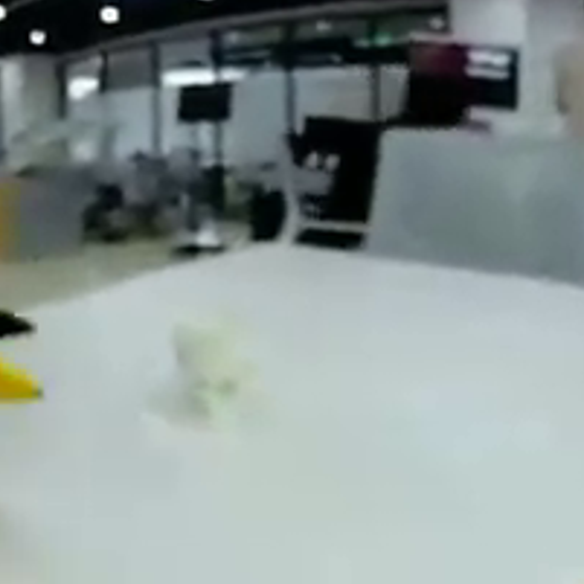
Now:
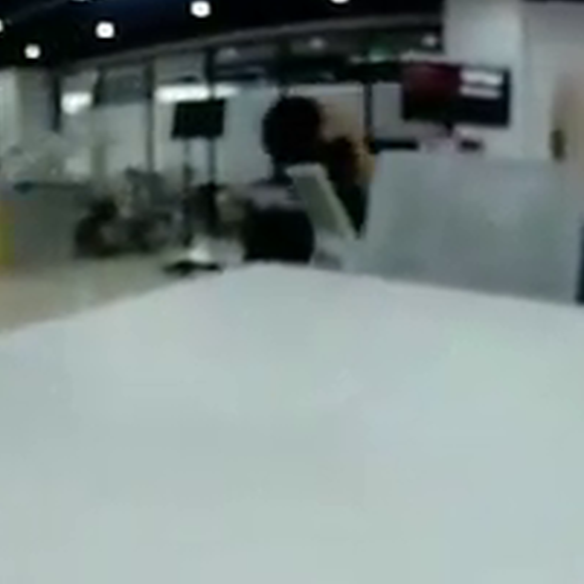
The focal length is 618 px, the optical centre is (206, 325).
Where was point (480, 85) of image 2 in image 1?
[488, 66]
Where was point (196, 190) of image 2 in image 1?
[202, 173]
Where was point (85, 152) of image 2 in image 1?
[92, 137]
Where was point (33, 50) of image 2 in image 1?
[38, 36]
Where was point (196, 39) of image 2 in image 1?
[201, 22]
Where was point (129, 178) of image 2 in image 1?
[136, 162]
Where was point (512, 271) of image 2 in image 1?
[523, 252]
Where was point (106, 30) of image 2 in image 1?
[110, 15]
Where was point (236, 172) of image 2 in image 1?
[243, 155]
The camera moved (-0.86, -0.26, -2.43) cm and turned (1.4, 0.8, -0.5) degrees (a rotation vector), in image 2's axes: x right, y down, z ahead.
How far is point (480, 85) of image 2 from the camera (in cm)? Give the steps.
In image 1: (488, 66)
Lens distortion: too large to triangulate
Estimated depth ≈ 272.1 cm
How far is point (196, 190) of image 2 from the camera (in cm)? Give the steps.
In image 1: (202, 173)
Lens distortion: small
Corrected for the turn = (202, 173) rotated by (-1.4, -0.8, 0.5) degrees = (195, 189)
Parallax in x = 195 - 196 = -1 px, too small to triangulate
Estimated depth ≈ 605.6 cm
